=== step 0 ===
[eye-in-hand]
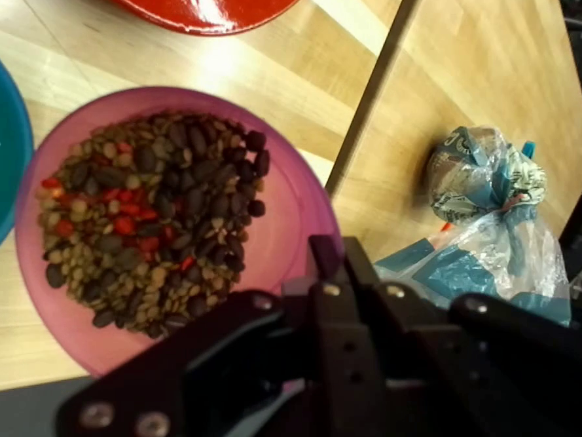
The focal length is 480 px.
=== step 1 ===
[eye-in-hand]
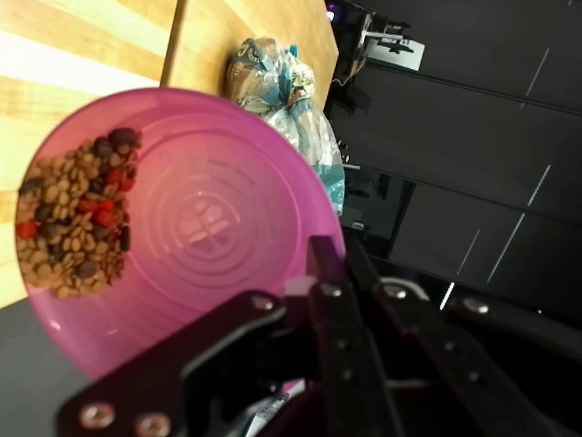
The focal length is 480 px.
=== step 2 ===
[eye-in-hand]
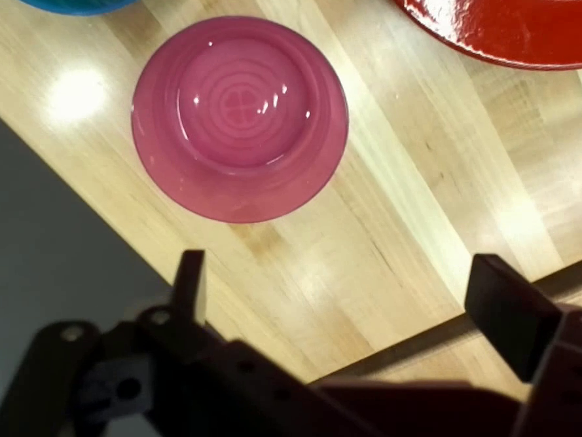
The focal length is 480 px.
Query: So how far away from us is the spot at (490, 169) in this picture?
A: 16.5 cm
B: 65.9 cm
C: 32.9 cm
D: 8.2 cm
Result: C
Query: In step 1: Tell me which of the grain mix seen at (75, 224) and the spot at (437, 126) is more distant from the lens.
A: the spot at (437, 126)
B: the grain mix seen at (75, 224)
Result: A
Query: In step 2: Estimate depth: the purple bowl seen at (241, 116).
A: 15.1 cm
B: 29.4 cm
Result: B
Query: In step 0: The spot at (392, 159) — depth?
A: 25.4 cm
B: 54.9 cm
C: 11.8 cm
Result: B
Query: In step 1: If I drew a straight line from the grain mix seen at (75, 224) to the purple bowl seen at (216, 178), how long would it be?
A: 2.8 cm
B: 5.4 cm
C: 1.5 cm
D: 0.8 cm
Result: B
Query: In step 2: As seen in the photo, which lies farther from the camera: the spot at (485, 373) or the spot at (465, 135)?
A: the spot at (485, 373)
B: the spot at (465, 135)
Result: A
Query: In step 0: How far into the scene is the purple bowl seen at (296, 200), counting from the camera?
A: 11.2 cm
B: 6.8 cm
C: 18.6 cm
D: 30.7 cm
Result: C
